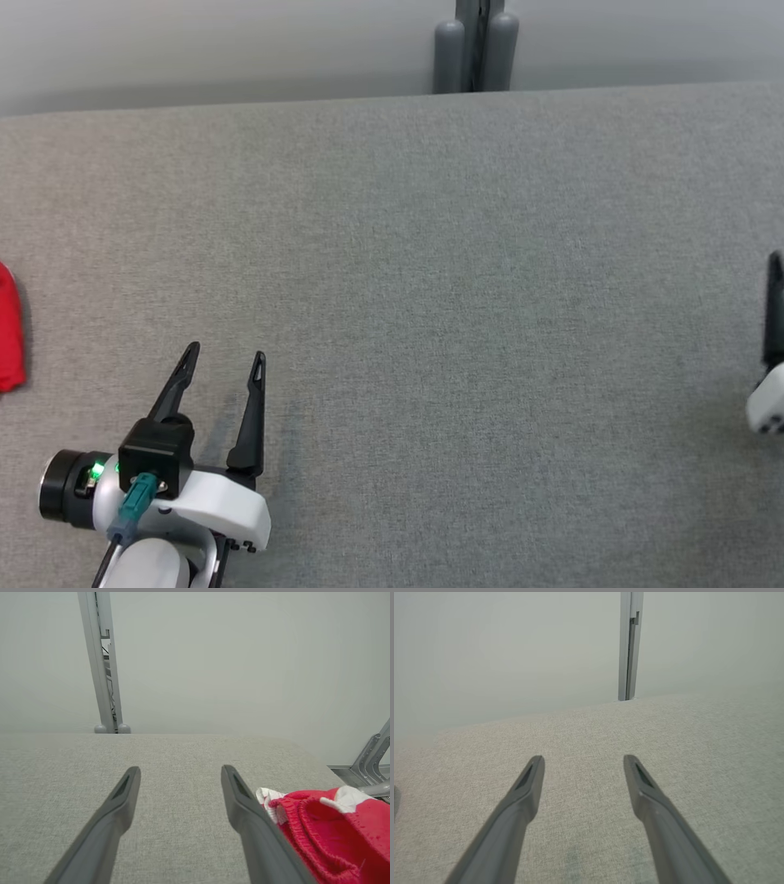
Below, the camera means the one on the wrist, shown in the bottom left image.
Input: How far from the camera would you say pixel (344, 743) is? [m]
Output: approx. 0.808 m
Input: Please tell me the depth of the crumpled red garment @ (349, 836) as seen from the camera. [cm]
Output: approx. 17.1 cm
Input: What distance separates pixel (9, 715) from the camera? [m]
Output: approx. 0.555 m
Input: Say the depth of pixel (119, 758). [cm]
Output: approx. 27.8 cm
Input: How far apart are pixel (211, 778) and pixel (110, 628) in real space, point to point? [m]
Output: approx. 0.468 m
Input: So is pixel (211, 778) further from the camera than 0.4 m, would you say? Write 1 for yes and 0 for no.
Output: 0
